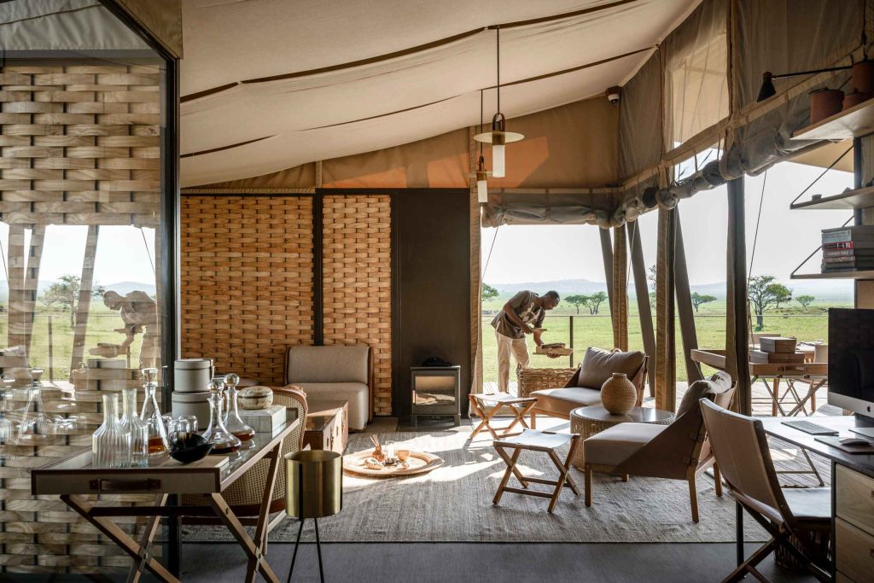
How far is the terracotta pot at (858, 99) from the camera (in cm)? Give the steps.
Edges: (844, 109), (873, 96)
True size ~ 15.0 cm
Size in pixels = sqrt((873 - 844)**2 + (109 - 96)**2) = 32 px
Focal length ~ 660 px
Depth = focal length * true size / size in pixels = 660 * 15.0 / 32 = 309.4 cm
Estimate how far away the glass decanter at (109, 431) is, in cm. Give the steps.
Edges: (110, 393), (110, 466)
True size ~ 23.4 cm
Size in pixels = 466 - 393 = 73 px
Depth = focal length * true size / size in pixels = 660 * 23.4 / 73 = 211.6 cm
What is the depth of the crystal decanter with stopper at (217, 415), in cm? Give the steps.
Edges: (212, 378), (230, 452)
True size ~ 27.3 cm
Size in pixels = sqrt((230 - 212)**2 + (452 - 378)**2) = 76 px
Depth = focal length * true size / size in pixels = 660 * 27.3 / 76 = 237.1 cm
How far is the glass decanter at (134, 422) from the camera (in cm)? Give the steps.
Edges: (127, 388), (141, 464)
True size ~ 25.1 cm
Size in pixels = sqrt((141 - 127)**2 + (464 - 388)**2) = 77 px
Depth = focal length * true size / size in pixels = 660 * 25.1 / 77 = 215.1 cm
